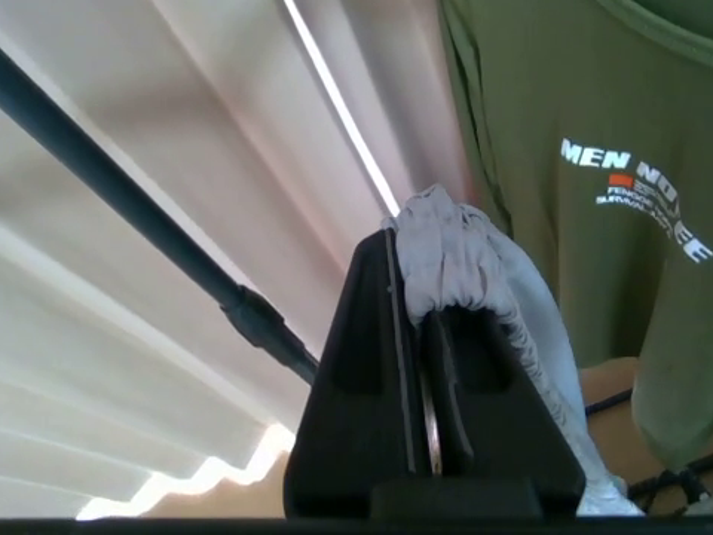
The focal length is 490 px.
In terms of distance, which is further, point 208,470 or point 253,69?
point 208,470

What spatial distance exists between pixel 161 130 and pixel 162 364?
464 millimetres

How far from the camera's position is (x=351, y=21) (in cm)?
44.3

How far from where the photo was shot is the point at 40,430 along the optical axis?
876 millimetres

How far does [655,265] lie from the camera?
16.72 inches

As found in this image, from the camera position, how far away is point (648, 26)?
10.24 inches

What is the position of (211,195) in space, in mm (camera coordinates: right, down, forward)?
(-169, -84, 564)

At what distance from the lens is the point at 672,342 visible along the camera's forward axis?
0.406m

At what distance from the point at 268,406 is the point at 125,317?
411 mm

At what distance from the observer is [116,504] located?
1261 millimetres

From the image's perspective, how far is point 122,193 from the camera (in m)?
0.265

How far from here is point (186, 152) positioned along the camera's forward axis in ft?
1.696

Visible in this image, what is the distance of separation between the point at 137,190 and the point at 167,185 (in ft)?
0.905

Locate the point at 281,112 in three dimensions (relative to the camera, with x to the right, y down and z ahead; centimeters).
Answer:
(-8.2, -16.9, 52.7)

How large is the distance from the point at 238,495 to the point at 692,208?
1.244 metres

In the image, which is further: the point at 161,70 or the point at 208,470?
the point at 208,470

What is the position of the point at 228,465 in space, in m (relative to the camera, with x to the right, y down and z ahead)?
(-0.320, 0.492, 1.196)

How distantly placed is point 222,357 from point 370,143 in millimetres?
475

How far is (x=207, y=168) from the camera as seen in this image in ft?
1.773

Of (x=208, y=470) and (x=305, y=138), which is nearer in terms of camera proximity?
(x=305, y=138)

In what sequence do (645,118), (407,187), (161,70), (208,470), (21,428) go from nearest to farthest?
(645,118), (161,70), (407,187), (21,428), (208,470)

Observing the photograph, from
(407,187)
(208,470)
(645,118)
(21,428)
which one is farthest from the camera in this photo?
(208,470)

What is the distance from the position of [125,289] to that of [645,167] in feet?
2.013
